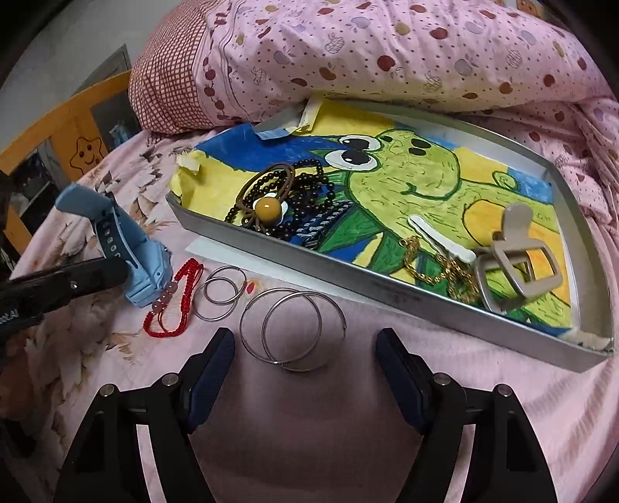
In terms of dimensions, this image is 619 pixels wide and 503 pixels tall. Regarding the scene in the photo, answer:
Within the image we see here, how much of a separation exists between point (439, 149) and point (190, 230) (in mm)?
270

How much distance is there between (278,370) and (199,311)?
6.1cm

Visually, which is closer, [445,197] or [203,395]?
[203,395]

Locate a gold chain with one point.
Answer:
(453, 268)

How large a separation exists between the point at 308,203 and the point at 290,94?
0.616 feet

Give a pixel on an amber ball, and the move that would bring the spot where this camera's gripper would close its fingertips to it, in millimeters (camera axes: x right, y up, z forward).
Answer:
(270,209), offset (-24, 76, 21)

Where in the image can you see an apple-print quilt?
(387, 50)

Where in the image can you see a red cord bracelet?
(174,302)

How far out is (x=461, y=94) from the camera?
156 mm

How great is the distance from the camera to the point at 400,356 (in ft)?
0.287

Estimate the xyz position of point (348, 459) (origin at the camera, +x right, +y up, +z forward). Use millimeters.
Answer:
(18, -81, 76)

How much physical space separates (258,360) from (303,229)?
0.089 m

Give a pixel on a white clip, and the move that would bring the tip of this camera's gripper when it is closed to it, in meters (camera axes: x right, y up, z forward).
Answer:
(441,240), offset (0.087, 0.055, 0.006)

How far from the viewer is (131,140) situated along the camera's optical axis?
1.164 feet

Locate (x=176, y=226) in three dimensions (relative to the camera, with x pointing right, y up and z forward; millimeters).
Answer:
(-115, 38, 188)

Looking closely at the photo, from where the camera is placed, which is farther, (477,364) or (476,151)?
(476,151)

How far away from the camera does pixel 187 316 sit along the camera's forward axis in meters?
0.124

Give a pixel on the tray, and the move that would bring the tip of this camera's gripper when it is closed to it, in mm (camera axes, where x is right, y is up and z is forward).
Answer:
[387,294], offset (38, 25, -21)

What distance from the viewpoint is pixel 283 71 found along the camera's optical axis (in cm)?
20.1

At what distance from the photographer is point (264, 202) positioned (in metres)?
0.151

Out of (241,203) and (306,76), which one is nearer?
(241,203)

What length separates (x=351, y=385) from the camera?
0.099m

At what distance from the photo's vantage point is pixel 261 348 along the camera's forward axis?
0.381ft
